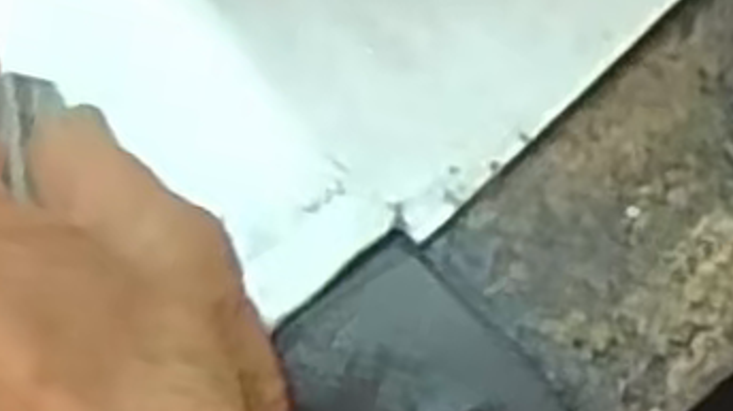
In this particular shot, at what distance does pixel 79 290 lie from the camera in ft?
0.724

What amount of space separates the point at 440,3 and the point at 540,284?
5.9 cm

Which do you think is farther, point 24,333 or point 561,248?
point 561,248

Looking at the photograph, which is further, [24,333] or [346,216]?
[346,216]

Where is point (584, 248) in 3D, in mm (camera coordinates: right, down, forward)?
(42, 8, 287)

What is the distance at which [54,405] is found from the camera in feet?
0.704

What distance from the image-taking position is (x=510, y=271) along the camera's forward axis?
28.5cm

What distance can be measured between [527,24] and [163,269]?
0.328 ft

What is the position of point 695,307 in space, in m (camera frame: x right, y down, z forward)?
(0.062, 0.019, 0.282)

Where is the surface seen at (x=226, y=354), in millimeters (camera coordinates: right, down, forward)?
(-21, 23, 226)

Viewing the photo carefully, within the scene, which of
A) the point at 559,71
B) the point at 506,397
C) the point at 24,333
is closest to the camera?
the point at 24,333

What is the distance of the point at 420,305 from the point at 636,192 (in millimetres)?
51

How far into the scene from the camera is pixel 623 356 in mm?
279

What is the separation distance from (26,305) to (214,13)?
0.335 ft

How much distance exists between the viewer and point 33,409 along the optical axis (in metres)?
0.214

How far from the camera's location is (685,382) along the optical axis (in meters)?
0.278

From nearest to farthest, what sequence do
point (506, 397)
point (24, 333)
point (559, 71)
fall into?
point (24, 333), point (506, 397), point (559, 71)

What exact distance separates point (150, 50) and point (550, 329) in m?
0.098

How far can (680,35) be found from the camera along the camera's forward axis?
30.1 centimetres

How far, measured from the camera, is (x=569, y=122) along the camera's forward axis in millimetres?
294

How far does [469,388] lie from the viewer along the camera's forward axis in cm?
26.6

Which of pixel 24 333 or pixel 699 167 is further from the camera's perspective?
pixel 699 167

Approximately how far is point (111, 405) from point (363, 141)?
0.305 ft
